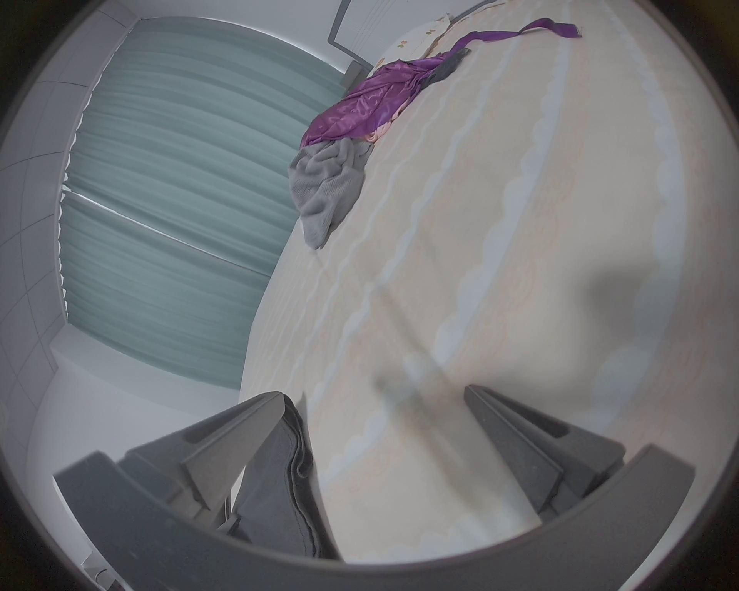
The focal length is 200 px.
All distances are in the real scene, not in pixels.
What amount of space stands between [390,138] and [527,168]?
287mm

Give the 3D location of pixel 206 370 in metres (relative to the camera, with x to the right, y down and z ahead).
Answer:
(-1.831, 0.834, 1.770)

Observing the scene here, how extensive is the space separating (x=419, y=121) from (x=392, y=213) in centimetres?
17.1

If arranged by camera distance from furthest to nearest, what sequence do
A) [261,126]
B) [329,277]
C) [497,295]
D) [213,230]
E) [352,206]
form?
[213,230] → [261,126] → [352,206] → [329,277] → [497,295]

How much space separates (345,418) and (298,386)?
4.65 inches

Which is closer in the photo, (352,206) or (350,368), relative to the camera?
(350,368)

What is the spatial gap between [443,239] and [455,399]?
9.3 centimetres

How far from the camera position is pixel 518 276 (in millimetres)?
76

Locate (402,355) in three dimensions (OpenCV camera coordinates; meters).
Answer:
(0.020, 0.036, 0.117)

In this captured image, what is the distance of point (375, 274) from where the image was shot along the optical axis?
174mm

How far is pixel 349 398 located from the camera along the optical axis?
0.142 m

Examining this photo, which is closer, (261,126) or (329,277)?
(329,277)

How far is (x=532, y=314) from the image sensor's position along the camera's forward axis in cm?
6.6

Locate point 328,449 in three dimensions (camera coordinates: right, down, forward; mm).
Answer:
(-34, 127, 138)

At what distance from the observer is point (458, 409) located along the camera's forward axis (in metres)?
0.077

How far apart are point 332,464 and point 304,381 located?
108 millimetres

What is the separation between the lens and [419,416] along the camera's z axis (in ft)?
0.300

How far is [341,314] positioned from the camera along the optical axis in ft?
0.649

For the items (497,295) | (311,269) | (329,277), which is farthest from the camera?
(311,269)

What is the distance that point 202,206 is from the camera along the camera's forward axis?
1124 mm

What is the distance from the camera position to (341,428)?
0.137 metres

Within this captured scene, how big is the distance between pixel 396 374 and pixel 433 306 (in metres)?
0.046

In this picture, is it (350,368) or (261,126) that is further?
(261,126)
